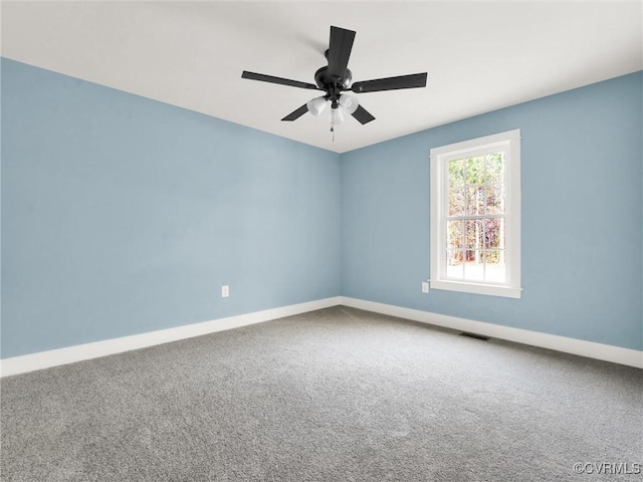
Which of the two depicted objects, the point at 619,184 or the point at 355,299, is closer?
the point at 619,184

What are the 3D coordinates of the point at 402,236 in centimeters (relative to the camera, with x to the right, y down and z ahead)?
(111, -6, 426)

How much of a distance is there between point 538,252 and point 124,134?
4.22m

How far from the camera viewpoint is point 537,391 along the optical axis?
2.18m

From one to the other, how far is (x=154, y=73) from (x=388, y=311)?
3.83 metres

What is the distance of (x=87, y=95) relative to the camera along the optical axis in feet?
9.06

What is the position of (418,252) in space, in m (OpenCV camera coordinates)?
(1.28, 0.15, 4.08)

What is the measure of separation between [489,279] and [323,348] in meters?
2.06

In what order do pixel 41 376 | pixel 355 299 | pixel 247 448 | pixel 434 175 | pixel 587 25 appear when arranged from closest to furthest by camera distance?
pixel 247 448, pixel 587 25, pixel 41 376, pixel 434 175, pixel 355 299

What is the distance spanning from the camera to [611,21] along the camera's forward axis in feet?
6.53

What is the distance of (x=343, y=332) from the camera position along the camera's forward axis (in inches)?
140

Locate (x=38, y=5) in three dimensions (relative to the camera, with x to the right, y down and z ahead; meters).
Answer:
(-1.71, -1.42, 1.87)

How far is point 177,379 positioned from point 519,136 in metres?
3.89

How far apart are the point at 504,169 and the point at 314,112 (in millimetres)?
2317

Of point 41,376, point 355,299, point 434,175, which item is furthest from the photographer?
point 355,299

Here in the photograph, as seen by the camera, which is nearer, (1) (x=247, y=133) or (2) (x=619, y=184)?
(2) (x=619, y=184)

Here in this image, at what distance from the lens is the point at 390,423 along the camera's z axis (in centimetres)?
180

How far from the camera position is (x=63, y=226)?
264 cm

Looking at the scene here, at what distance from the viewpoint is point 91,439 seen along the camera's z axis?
1650 millimetres

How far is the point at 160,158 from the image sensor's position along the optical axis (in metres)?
3.21

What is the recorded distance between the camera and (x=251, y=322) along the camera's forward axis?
3.91 m

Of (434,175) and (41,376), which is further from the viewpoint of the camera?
(434,175)

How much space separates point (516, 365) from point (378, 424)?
5.20ft
